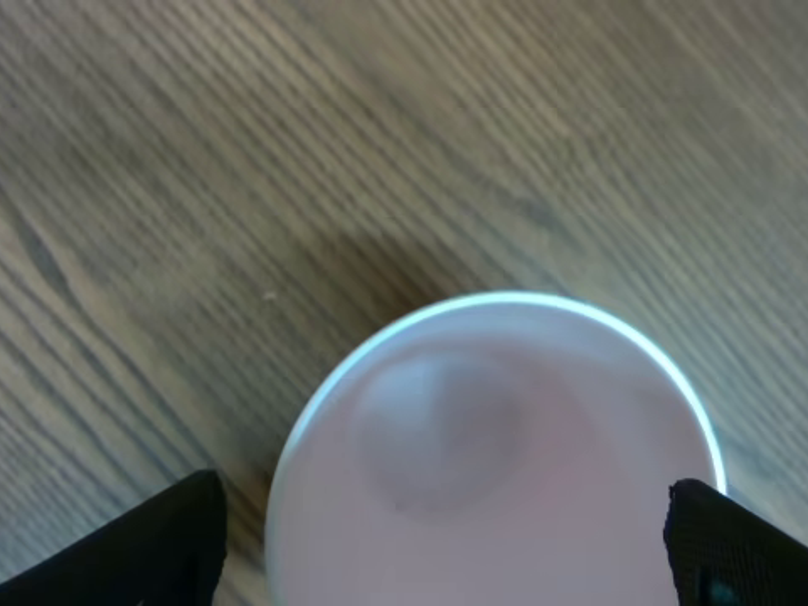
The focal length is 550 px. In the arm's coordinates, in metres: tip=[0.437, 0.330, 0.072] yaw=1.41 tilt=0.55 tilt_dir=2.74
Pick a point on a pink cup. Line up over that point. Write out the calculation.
Pink cup: at (490, 455)
Going straight down, the gripper lands at: (414, 433)
Offset right in the picture ≈ 0.022 m
Offset up in the picture ≈ -0.007 m
Picture right, in the arm's axes = (cos(yaw), sin(yaw)) = (cos(1.41), sin(1.41)) = (0.160, 0.987)
Picture up, in the arm's axes = (-sin(yaw), cos(yaw)) = (-0.987, 0.160)
Move = offset right × picture right + offset up × picture up = 0.022 × (0.160, 0.987) + (-0.007) × (-0.987, 0.160) = (0.010, 0.021) m
New position = tip + move = (0.437, 0.330) + (0.010, 0.021) = (0.447, 0.351) m
Length of the move = √(0.010² + 0.021²) = 0.023 m
Lined up to begin with (within 0.02 m)? 0.023 ≥ 0.02, so no
